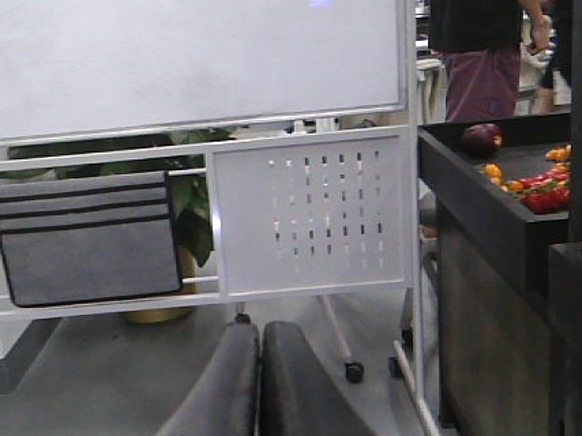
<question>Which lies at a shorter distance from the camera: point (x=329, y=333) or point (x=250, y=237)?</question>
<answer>point (x=250, y=237)</answer>
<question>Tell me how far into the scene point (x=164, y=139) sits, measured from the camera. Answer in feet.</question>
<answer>5.3</answer>
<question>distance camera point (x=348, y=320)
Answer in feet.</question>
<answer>7.8</answer>
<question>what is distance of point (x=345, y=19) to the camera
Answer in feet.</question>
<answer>4.7</answer>
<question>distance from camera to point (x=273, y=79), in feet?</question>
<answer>4.8</answer>
